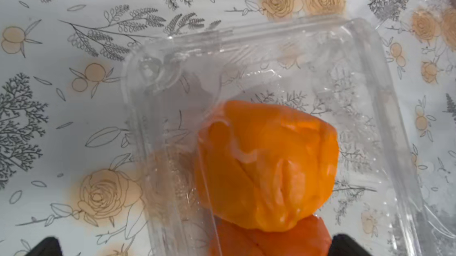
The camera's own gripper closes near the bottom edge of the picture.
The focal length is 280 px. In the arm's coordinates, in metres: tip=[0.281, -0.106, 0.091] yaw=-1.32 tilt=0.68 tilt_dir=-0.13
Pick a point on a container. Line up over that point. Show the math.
Container: at (390, 120)
Spot straight below the gripper: (156, 200)
Gap right in the picture ≈ 0.188 m
Gap up in the picture ≈ 0.048 m
Picture right, in the arm's axes = (cos(yaw), sin(yaw)) = (cos(-1.32), sin(-1.32)) = (0.248, -0.969)
Picture up, in the arm's axes = (-sin(yaw), cos(yaw)) = (0.969, 0.248)
Move = gap right * picture right + gap up * picture up = 0.188 * (0.248, -0.969) + 0.048 * (0.969, 0.248) = (0.093, -0.170) m
Goal = tip + move = (0.281, -0.106) + (0.093, -0.170) = (0.374, -0.276) m
Distance to move = sqrt(0.093^2 + (-0.170)^2) = 0.194 m
Lined up already (within 0.02 m)? 0.194 >= 0.02, so no
